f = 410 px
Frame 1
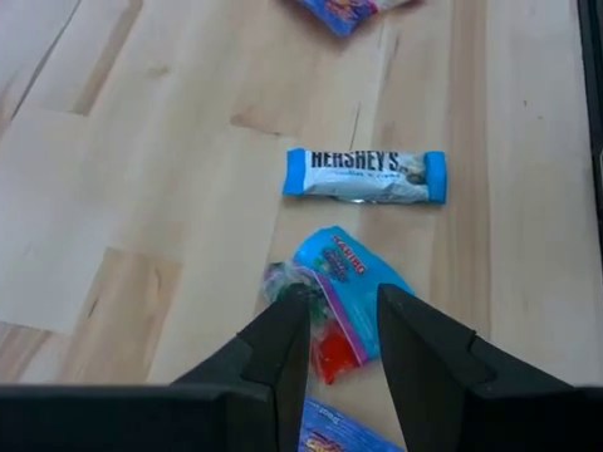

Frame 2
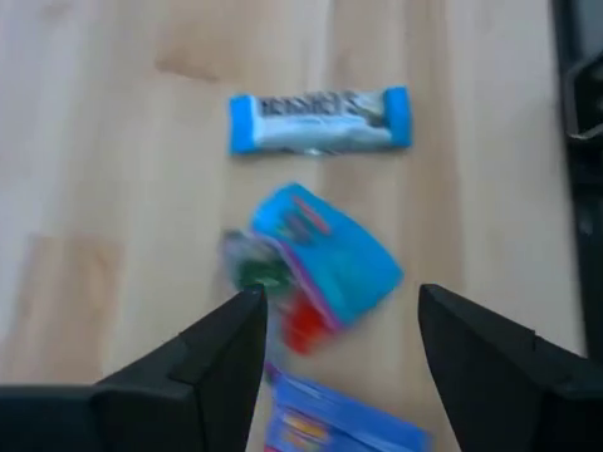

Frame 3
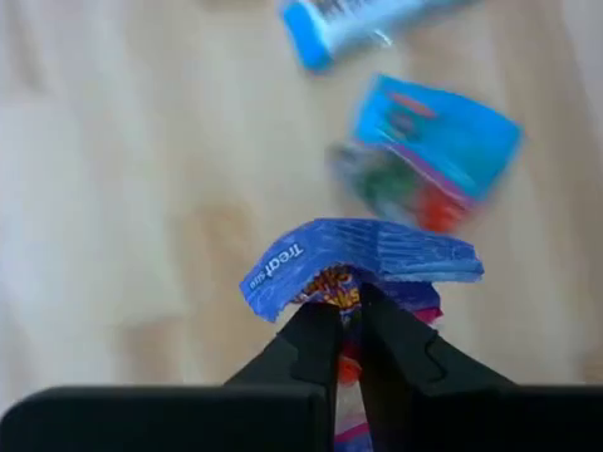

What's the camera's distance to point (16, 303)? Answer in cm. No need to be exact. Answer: About 22 centimeters from the camera.
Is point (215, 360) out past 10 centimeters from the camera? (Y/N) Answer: Y
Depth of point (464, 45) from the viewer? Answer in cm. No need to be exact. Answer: Its depth is about 19 centimeters.
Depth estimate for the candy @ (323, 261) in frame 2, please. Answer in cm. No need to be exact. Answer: Somewhere near 19 centimeters.
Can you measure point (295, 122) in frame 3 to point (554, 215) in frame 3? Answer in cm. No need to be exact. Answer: approx 13 centimeters
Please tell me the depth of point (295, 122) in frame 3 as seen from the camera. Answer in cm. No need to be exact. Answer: Roughly 20 centimeters.
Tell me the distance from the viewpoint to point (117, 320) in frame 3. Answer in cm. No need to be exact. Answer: I'd say 21 centimeters.
